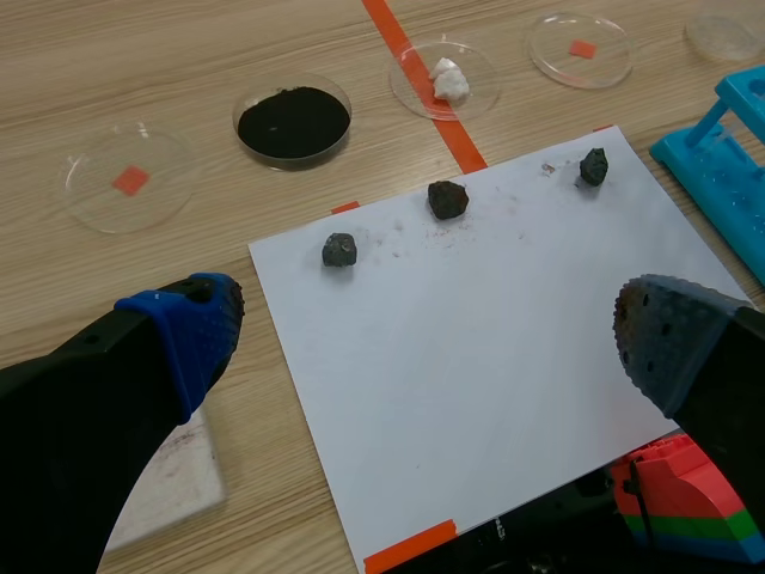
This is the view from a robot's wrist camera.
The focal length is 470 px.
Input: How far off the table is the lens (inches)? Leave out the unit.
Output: 10.7
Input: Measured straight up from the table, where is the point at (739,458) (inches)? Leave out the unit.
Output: 7.5
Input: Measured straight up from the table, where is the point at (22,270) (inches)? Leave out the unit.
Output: 0.0
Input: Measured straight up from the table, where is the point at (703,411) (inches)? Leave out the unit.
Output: 7.4
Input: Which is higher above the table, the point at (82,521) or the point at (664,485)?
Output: point at (82,521)
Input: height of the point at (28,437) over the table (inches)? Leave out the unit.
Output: 8.2
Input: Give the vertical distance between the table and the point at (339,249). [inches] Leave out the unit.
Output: 0.7
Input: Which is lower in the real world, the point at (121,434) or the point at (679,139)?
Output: point at (679,139)
